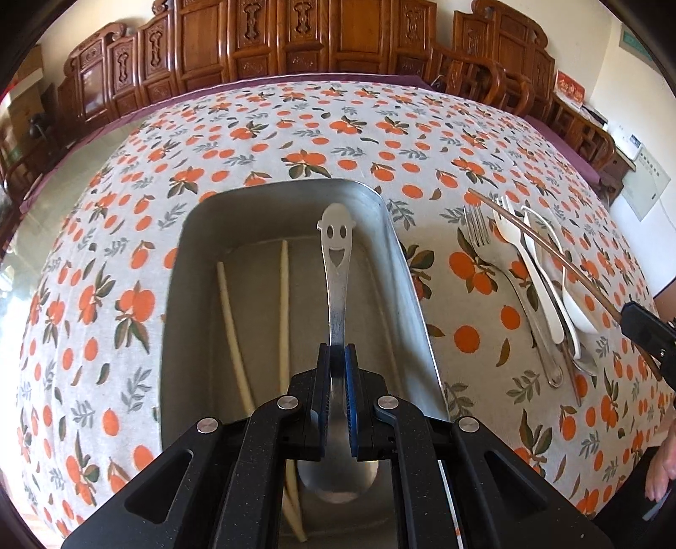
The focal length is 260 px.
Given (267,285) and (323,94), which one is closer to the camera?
(267,285)

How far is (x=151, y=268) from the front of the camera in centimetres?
17.9

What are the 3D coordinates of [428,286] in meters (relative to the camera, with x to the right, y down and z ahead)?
(0.066, 0.000, 0.181)

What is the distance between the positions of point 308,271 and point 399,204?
0.363 ft

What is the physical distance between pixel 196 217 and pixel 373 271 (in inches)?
4.86

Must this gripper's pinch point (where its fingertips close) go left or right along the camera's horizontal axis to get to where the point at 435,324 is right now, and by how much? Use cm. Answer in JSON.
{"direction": "right", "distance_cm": 6.6}

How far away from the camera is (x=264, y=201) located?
0.16 meters

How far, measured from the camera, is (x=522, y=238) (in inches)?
8.00

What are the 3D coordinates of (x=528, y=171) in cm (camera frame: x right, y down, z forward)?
(30.3, -18.5, 30.0)

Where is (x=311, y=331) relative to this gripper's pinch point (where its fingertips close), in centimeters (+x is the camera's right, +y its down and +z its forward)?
(-1.6, -0.7, 2.8)

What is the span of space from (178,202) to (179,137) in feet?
0.62

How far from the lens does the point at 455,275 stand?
18.8cm

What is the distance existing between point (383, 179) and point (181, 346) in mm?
227

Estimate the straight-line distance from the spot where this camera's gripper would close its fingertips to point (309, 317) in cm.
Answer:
4.0

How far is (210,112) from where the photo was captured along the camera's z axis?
344mm

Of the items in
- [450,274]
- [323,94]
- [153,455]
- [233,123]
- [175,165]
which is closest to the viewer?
[153,455]

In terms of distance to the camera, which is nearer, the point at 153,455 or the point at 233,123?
the point at 153,455

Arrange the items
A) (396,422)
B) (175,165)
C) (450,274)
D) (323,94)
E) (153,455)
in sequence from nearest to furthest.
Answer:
(396,422) < (153,455) < (450,274) < (175,165) < (323,94)

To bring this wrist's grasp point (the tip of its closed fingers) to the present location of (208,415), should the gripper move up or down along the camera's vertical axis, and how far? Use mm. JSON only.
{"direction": "down", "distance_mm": 39}

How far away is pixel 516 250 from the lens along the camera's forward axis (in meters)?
0.21

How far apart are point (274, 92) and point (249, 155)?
25.7cm

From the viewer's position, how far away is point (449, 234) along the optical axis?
0.686 ft

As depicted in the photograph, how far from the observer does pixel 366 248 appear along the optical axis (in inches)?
7.38

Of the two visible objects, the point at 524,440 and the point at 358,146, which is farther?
the point at 358,146

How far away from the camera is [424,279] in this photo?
0.605ft

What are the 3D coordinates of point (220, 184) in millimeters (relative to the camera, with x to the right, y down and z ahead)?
(-120, -105, 232)

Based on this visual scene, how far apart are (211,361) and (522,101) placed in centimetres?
97.6
